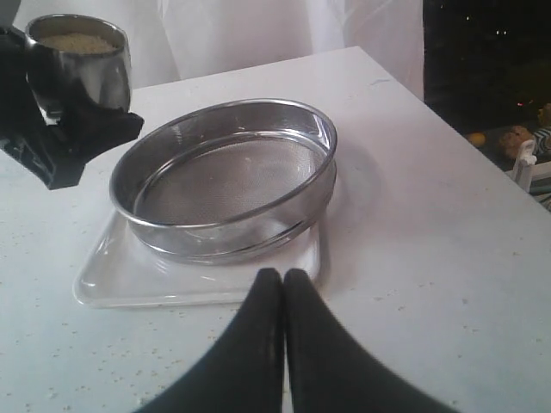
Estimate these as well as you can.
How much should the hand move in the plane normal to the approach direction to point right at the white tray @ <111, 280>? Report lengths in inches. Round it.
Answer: It's 5 inches to the left and 5 inches down in the gripper's frame.
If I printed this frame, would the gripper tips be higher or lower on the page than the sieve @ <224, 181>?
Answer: In the frame, the gripper tips appear lower than the sieve @ <224, 181>.
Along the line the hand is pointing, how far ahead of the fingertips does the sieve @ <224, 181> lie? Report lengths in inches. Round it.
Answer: 12 inches from the fingertips.
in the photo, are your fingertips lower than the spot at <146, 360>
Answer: No.
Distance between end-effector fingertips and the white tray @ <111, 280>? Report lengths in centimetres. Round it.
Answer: Close to 28 centimetres.
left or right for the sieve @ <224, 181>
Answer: Left, I think.
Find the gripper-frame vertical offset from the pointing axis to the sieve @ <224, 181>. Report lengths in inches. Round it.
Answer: In the tool frame, the vertical correction needed to align with the sieve @ <224, 181> is 3 inches down.
